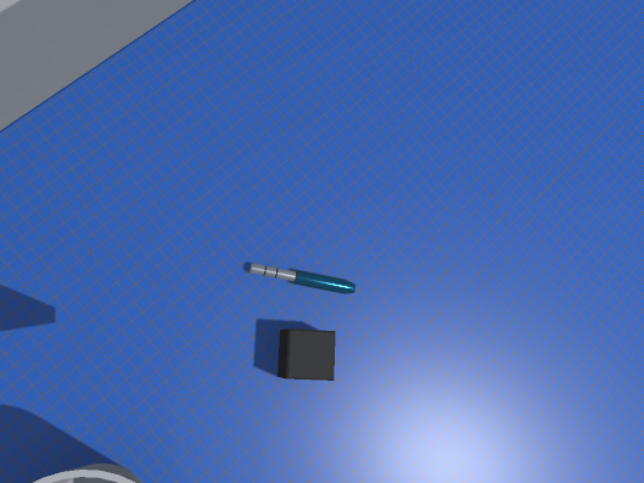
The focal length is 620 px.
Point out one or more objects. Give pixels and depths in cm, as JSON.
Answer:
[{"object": "cube", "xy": [307, 354], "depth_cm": 36.5}, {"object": "plug", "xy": [306, 279], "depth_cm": 39.2}]

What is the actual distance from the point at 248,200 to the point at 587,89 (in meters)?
0.282

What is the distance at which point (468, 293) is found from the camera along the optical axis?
430mm

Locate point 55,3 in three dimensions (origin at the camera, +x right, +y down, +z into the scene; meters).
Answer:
(-0.493, -0.441, 1.115)

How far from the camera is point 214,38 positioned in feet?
1.359

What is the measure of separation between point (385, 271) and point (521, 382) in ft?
0.398

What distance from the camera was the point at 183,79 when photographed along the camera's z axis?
0.404m

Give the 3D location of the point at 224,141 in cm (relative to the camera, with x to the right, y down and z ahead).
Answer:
(-6.4, -6.6, 40.4)

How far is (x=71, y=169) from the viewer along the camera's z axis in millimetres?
376

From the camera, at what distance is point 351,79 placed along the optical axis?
43.5 cm

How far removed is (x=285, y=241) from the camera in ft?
1.322

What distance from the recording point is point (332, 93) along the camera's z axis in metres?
0.429

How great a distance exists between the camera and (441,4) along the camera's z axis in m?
0.464

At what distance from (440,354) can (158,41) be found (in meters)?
0.280

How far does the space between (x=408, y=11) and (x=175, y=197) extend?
8.74 inches
